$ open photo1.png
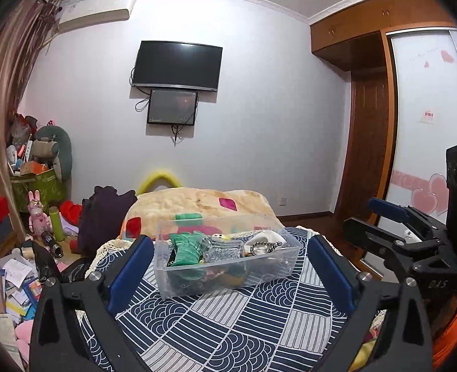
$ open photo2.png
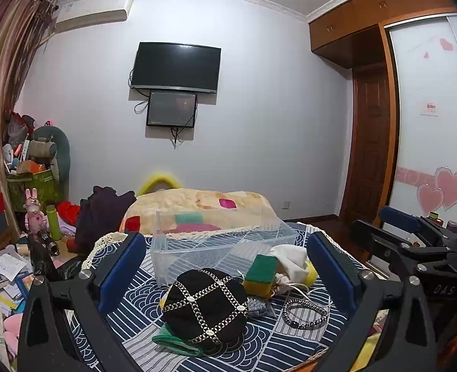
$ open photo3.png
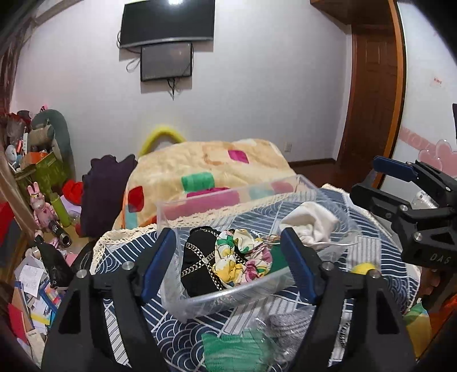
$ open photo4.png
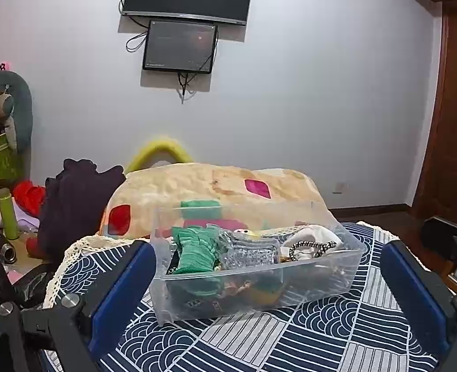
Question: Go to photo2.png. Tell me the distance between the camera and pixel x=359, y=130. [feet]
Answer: 6.2ft

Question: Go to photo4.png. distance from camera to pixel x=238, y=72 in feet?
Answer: 5.0ft

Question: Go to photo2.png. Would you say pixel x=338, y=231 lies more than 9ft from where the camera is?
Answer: no

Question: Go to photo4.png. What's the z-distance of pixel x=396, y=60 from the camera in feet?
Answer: 5.5ft

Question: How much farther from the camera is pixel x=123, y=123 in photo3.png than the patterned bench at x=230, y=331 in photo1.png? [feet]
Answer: 3.2ft

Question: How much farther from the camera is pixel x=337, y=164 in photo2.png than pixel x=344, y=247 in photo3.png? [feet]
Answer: 6.4ft

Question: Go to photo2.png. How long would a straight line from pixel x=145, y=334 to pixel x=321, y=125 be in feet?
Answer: 7.5ft

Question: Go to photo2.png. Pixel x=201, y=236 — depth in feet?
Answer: 1.5ft

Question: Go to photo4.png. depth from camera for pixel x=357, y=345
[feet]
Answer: 0.8ft

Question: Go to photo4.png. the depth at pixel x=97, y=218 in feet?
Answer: 2.3ft

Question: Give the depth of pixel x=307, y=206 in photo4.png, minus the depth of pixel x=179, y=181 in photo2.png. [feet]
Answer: -4.0ft

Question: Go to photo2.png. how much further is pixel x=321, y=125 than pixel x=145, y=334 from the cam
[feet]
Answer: 5.8ft

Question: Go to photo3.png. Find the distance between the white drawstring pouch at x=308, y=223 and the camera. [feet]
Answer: 0.8ft

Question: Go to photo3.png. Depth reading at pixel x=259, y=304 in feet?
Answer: 0.6ft

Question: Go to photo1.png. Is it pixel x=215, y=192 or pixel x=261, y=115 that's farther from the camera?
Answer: pixel x=261, y=115

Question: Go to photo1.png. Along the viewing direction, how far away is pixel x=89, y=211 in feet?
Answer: 2.1ft

